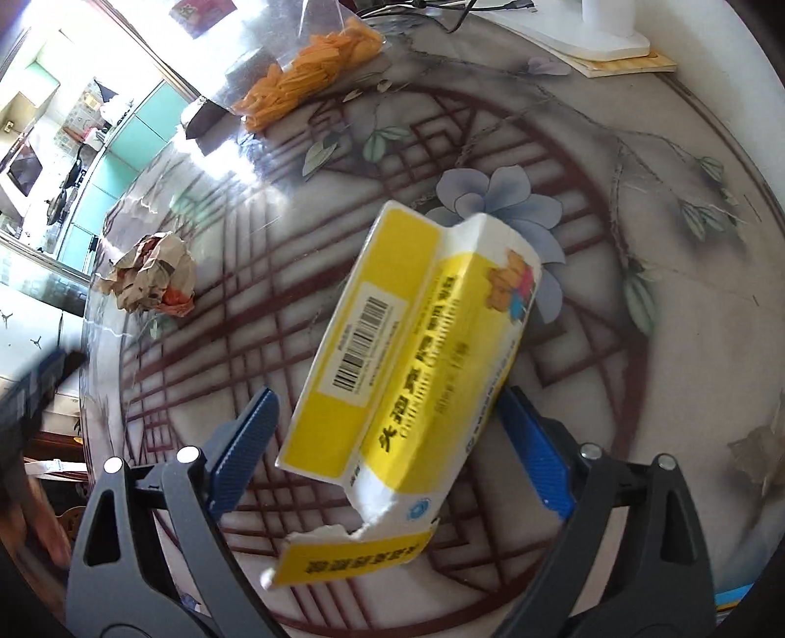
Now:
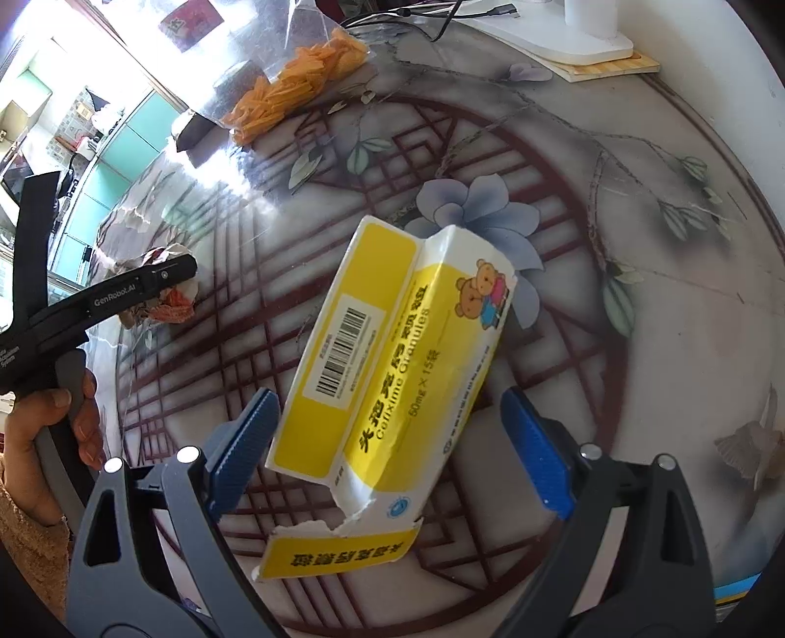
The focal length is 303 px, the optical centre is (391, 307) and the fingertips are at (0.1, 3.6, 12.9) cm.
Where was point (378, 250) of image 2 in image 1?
[401, 237]
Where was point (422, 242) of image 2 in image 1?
[446, 230]
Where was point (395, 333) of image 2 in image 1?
[419, 325]
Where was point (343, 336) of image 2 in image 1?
[363, 327]
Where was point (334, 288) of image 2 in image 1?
[355, 275]
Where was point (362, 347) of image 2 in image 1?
[383, 339]
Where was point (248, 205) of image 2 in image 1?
[260, 193]
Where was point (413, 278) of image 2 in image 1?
[438, 267]
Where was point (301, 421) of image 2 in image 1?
[315, 418]
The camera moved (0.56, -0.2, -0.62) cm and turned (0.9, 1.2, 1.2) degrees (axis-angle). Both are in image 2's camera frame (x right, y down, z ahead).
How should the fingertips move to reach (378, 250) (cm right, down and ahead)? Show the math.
Same point in image 1: (401, 237)
Lens distortion: small
With the camera's turn undone = (401, 237) rotated by (-0.9, -1.2, -1.2) degrees = (393, 242)
Disparity in x = 393 - 378 = 15 px
Pixels from centre = 393 - 391 = 2 px
Depth = (focal length × move right - pixels from centre × move ahead) / disparity = (303 × 0.56 - 2 × (-0.62)) / 15 = (169.68 - (-1.24)) / 15 = 170.92 / 15 = 11.4 cm
Right of the camera = (x - centre x) × depth / focal length = (378 - 391) × 11.4 / 303 = -0.5 cm
Down from the camera = (y - centre y) × depth / focal length = (250 - 307) × 11.4 / 303 = -2.1 cm
From the fingertips = (right, down, depth) - fingertips = (-0.5, -2.1, 11.4) - (0.1, 3.6, 12.9) = (-0.6, -5.7, -1.5) cm
Is that point where the fingertips would close? no
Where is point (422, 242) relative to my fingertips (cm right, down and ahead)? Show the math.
Same point in image 1: (446, 230)
Lens distortion: small
With the camera's turn undone = (446, 230) rotated by (-0.9, -1.2, -1.2) degrees = (438, 234)
Disparity in x = 438 - 422 = 16 px
Pixels from centre = 438 - 391 = 47 px
Depth = (focal length × move right - pixels from centre × move ahead) / disparity = (303 × 0.56 - 47 × (-0.62)) / 16 = (169.68 - (-29.14)) / 16 = 198.82 / 16 = 12.4 cm
Right of the camera = (x - centre x) × depth / focal length = (422 - 391) × 12.4 / 303 = 1.3 cm
Down from the camera = (y - centre y) × depth / focal length = (242 - 307) × 12.4 / 303 = -2.7 cm
From the fingertips = (right, down, depth) - fingertips = (1.3, -2.7, 12.4) - (0.1, 3.6, 12.9) = (1.2, -6.3, -0.5) cm
Is that point where the fingertips would close? no
